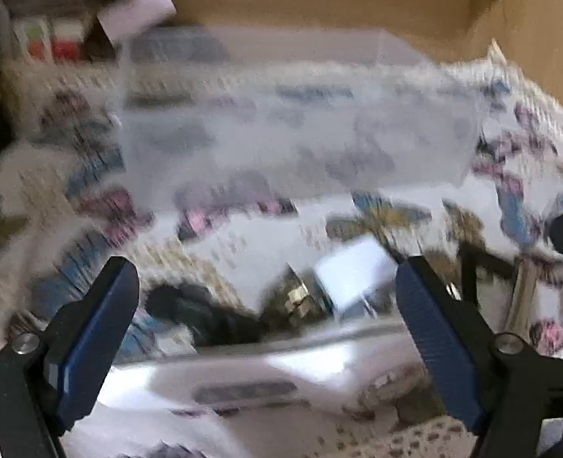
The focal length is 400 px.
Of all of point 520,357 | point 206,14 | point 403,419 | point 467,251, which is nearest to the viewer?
point 520,357

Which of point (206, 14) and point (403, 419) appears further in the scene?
point (206, 14)

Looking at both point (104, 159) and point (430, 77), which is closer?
point (104, 159)

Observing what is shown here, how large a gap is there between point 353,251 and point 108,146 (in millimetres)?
205

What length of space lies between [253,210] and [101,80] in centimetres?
19.6

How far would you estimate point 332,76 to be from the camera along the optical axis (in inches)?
16.72

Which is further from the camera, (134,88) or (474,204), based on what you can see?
(134,88)

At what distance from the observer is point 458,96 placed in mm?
282

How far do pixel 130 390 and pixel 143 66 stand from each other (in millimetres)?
280

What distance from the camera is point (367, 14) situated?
1.505ft

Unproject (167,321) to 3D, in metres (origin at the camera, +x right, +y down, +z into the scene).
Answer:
(-0.056, 0.048, 0.194)

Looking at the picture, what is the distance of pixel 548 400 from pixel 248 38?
34.9 cm

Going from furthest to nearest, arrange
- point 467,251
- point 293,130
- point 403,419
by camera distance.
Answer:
point 467,251, point 293,130, point 403,419

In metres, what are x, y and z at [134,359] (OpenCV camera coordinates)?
(-0.068, 0.064, 0.175)

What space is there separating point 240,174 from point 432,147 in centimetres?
13.9

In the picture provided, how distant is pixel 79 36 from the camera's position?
0.290m

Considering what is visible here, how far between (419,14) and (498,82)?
0.146m

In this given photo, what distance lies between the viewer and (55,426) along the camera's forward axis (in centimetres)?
5.7

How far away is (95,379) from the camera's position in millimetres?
72

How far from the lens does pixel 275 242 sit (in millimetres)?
242

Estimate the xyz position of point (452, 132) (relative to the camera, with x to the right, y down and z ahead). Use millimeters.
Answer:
(125, -65, 266)

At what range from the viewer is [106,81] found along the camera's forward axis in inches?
12.63

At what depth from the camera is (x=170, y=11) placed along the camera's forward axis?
32.9cm
